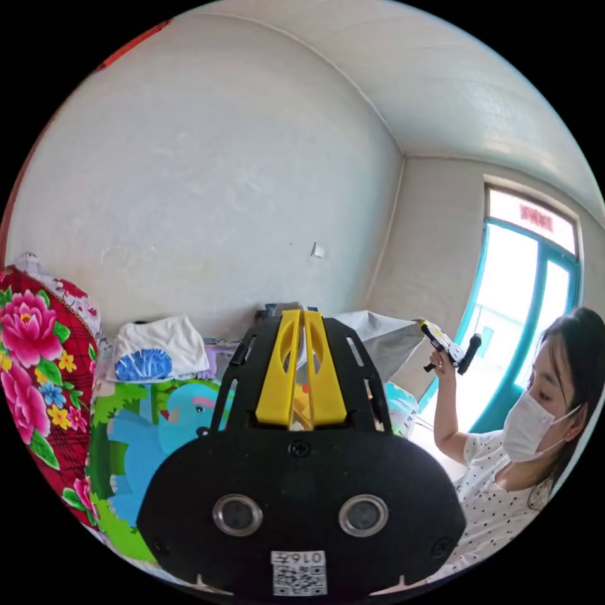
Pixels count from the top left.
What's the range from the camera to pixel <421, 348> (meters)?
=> 2.00 meters
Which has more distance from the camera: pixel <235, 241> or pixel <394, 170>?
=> Pixel <394, 170>
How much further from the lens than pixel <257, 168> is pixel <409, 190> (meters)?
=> 1.11 meters
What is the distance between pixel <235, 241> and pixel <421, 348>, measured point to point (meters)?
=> 2.41 meters
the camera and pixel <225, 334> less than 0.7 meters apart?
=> No
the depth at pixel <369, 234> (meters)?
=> 2.15 meters
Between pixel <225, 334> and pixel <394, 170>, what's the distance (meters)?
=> 3.15 meters
